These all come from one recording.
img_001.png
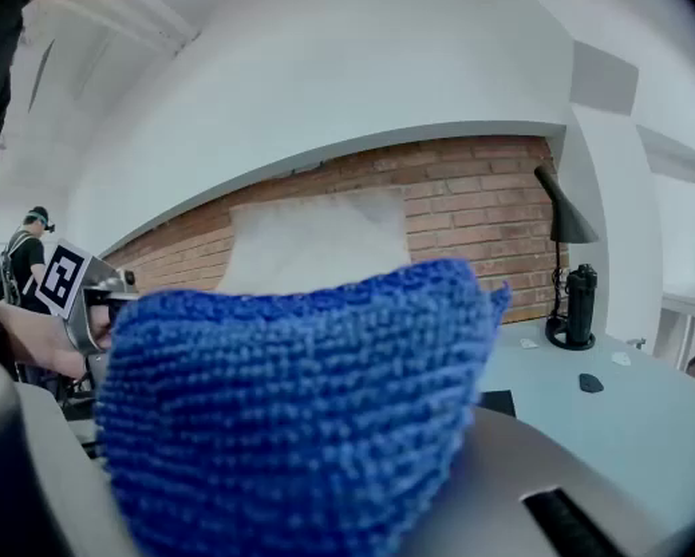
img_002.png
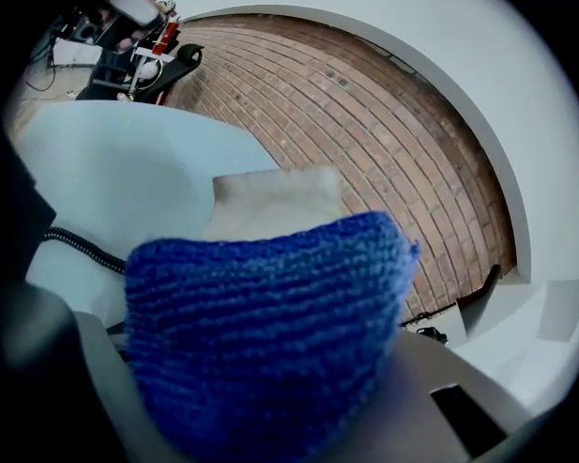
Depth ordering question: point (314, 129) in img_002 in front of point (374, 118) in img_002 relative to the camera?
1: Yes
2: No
2
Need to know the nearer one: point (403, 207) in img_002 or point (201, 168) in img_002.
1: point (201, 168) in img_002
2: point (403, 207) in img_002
1
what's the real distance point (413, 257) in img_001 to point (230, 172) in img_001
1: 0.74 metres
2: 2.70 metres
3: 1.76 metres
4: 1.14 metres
1
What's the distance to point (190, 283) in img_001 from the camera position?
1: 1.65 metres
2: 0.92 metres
2
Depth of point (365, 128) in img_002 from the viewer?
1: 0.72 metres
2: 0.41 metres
2
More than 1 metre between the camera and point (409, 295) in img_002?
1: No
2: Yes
1
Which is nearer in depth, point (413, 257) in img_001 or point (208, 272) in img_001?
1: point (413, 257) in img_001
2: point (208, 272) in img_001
1
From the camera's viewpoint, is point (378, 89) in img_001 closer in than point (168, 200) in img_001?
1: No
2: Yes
2
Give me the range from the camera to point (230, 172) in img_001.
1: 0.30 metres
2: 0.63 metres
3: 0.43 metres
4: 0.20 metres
2
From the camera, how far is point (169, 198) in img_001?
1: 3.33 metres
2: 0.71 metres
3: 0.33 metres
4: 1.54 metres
2
